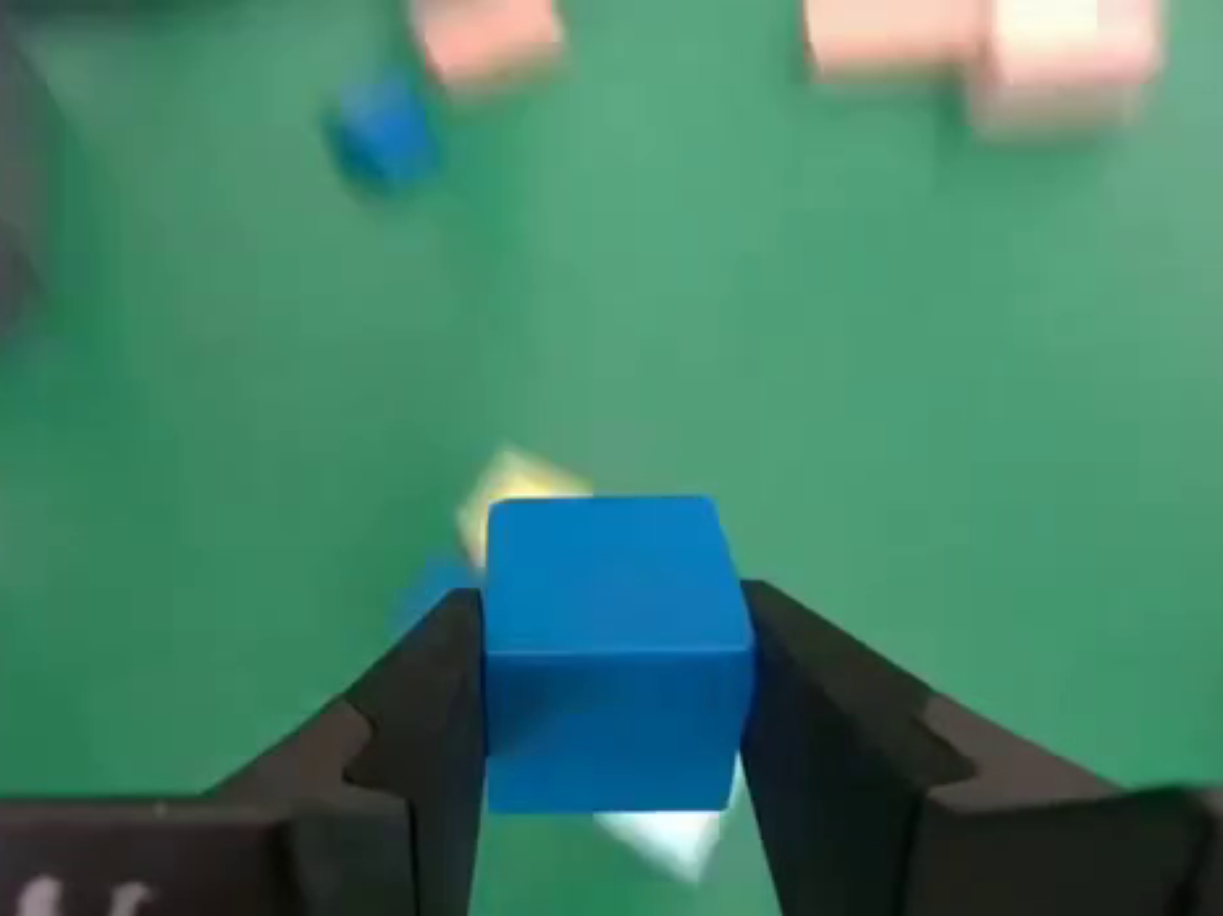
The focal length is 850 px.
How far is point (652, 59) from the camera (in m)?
0.375
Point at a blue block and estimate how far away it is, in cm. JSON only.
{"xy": [618, 612], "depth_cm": 9.4}
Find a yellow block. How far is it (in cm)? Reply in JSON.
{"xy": [518, 476], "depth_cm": 27.3}
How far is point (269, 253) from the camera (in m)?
0.332
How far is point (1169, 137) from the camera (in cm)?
32.8
